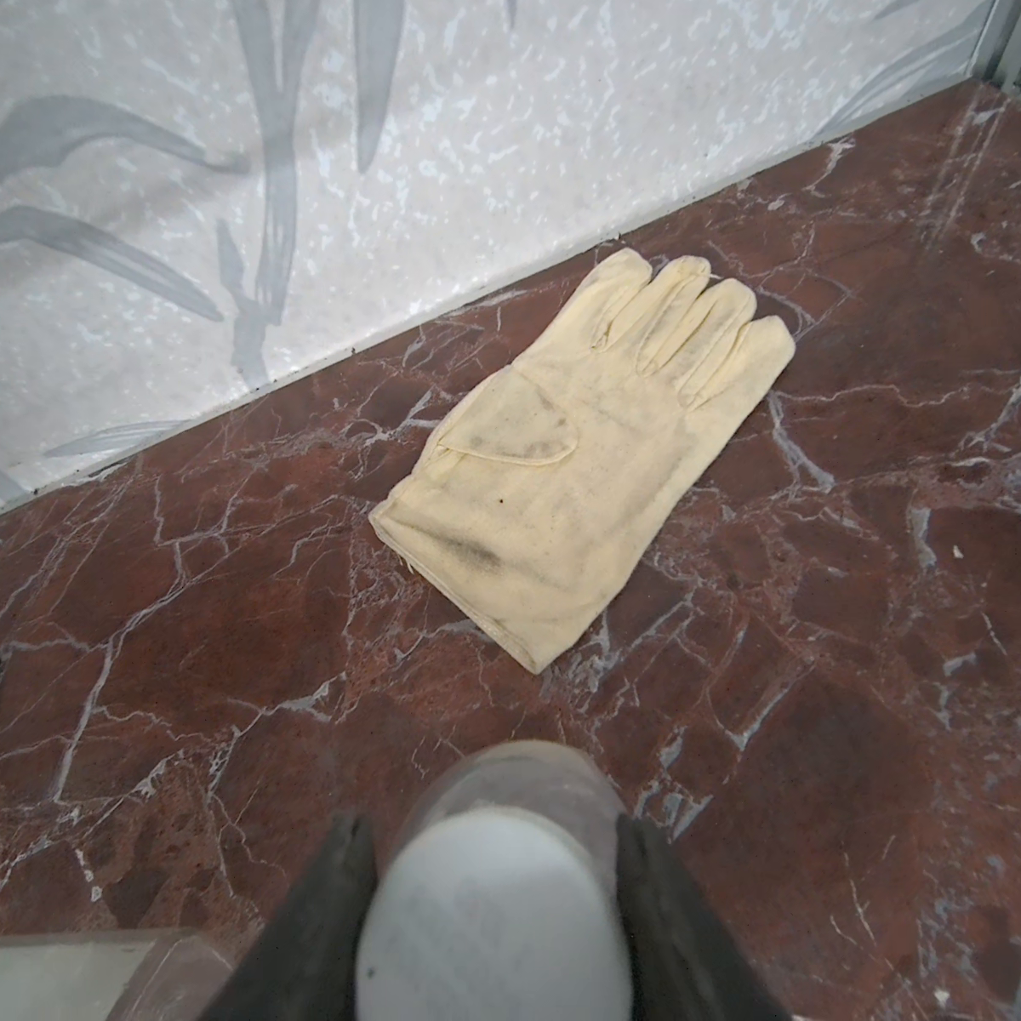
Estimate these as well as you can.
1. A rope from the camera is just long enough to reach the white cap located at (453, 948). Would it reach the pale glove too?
no
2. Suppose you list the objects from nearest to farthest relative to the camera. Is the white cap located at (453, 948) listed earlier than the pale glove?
yes
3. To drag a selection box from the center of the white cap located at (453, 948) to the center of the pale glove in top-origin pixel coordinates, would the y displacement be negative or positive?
negative
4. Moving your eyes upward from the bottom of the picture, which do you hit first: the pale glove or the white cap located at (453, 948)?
the white cap
